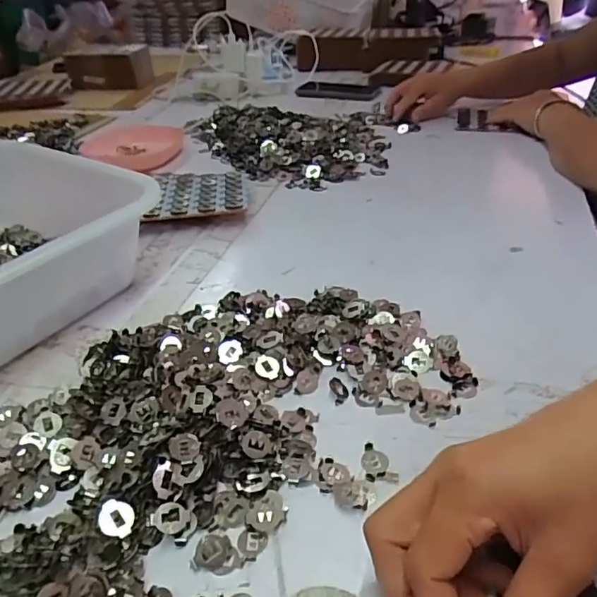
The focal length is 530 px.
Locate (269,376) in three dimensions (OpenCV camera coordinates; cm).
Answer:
(-2.0, 5.5, 37.3)

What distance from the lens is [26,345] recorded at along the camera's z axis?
0.423 metres

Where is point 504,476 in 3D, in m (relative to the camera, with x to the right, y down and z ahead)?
(0.088, 0.077, 0.226)

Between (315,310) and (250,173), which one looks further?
(250,173)

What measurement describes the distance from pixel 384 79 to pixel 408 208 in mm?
579

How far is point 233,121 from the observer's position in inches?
33.91

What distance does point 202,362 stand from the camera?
0.388 m

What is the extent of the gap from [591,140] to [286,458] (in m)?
0.535

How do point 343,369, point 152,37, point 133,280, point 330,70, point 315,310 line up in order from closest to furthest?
point 343,369, point 315,310, point 133,280, point 330,70, point 152,37

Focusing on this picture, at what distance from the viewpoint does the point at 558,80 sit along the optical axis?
0.950m

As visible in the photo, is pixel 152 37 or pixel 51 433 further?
pixel 152 37

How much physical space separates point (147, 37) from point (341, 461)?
164.1cm

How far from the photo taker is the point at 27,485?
0.317 meters

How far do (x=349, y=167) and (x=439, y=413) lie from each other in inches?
17.81

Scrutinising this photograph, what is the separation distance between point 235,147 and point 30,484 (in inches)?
23.24

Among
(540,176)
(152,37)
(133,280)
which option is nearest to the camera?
(133,280)

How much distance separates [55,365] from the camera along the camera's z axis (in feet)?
1.377

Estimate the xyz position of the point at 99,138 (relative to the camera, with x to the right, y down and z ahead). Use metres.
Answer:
(-0.313, -0.251, 0.826)

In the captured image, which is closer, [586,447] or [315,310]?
[586,447]

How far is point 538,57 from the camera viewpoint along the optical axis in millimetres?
931

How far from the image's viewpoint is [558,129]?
2.331 feet

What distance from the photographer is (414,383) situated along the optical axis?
0.371 meters

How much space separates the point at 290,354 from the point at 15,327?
0.709 ft
